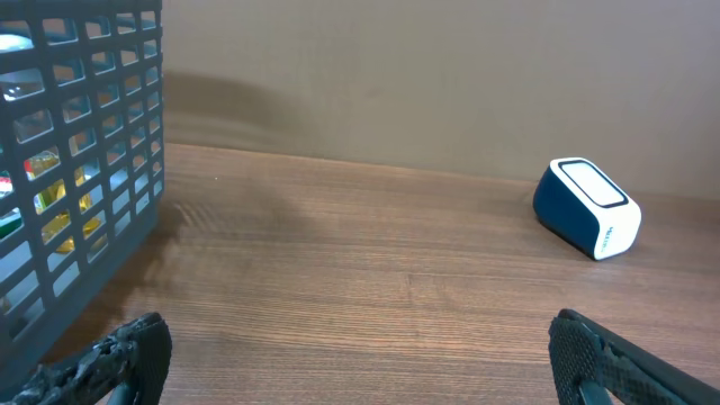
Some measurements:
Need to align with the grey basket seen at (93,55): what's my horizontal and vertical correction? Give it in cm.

left by 18.0 centimeters / up by 5.4 centimeters

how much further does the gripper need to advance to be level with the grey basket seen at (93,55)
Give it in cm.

19.2 centimeters

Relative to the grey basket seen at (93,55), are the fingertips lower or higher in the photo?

lower

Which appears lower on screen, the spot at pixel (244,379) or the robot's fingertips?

the spot at pixel (244,379)

